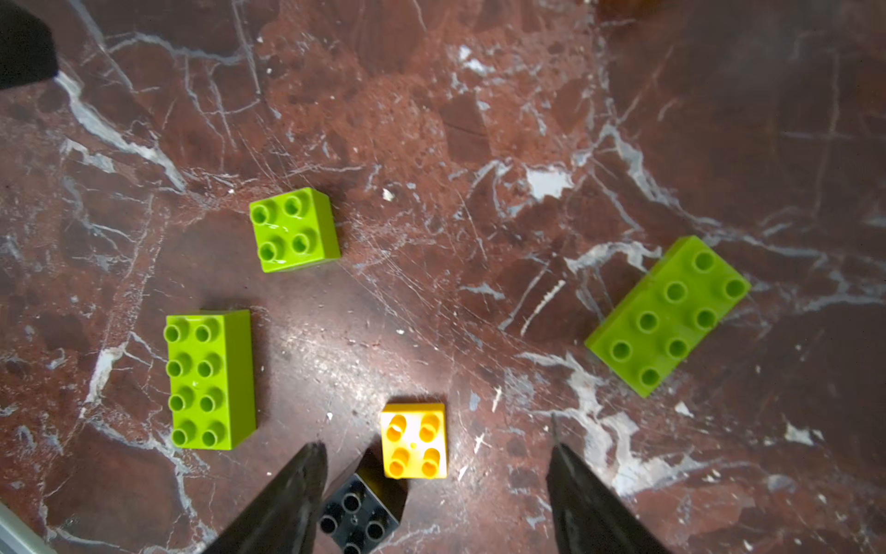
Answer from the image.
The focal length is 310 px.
| the yellow brick at x=413, y=440 physical width | 3.3 cm |
| depth at the black brick at x=359, y=520 | 14.9 cm |
| dist the yellow brick at x=413, y=440 to the black brick at x=359, y=520 | 4.3 cm |
| camera range to the yellow brick at x=413, y=440 | 15.4 cm |
